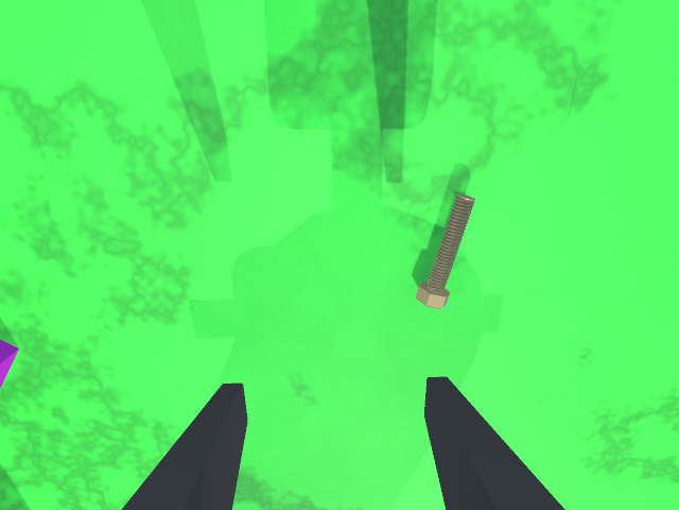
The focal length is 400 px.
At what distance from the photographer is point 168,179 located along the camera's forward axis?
0.122m

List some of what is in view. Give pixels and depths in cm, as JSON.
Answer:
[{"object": "bolt", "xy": [446, 255], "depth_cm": 12.5}]

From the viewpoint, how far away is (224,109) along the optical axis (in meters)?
0.115

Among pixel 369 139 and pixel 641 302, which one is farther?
pixel 641 302

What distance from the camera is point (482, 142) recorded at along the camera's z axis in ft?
0.391

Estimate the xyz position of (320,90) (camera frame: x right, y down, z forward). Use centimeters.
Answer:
(-0.5, -4.6, 11.4)

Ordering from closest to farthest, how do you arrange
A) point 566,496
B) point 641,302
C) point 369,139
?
point 369,139 < point 641,302 < point 566,496

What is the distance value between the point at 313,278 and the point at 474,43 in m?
0.084

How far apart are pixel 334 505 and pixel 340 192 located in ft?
0.452

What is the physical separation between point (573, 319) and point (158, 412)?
15.8 centimetres

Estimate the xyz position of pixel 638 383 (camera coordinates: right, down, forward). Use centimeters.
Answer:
(11.3, 4.8, 15.2)

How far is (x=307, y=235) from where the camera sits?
5.09 inches

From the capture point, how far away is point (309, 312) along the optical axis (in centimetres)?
14.0

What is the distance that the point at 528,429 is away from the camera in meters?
0.160

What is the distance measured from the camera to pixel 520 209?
12.7 cm

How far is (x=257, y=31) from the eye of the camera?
10.8 cm

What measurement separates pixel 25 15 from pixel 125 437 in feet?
0.479

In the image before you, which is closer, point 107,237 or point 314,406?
point 107,237
